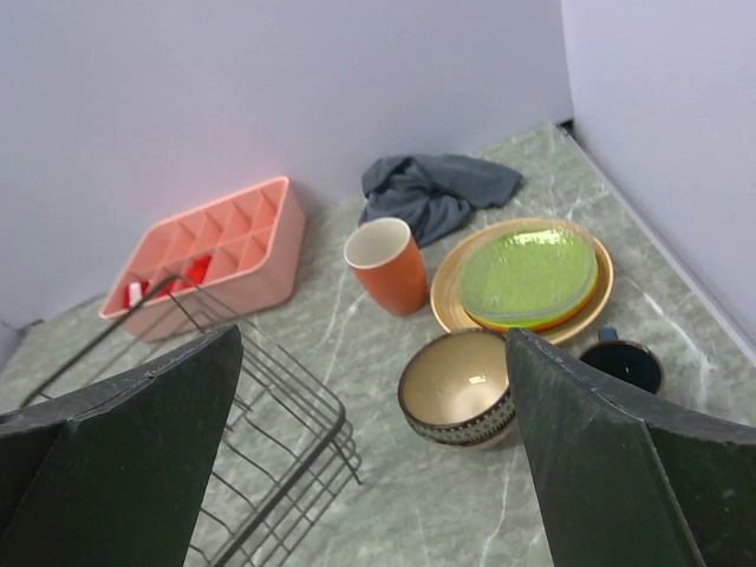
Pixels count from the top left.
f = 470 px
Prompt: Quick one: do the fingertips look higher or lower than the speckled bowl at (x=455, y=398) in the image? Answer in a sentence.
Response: The fingertips are higher in the image.

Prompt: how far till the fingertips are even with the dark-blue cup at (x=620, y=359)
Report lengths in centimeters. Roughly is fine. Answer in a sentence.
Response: In the gripper's forward direction, the gap from the tips to the dark-blue cup at (x=620, y=359) measures 11 cm.

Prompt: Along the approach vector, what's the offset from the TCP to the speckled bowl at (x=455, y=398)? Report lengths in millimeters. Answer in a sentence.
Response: Along the tool axis, the speckled bowl at (x=455, y=398) sits beyond the tool tip by 118 mm.

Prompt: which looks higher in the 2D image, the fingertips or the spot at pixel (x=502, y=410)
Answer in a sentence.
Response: The fingertips are higher in the 2D image.

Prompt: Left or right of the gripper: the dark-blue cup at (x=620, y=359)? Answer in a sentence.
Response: In the photo, the dark-blue cup at (x=620, y=359) is found to the right of the gripper.

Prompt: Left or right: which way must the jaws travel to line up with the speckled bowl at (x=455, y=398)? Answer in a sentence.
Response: Compared with the jaws, the speckled bowl at (x=455, y=398) is off to the right.

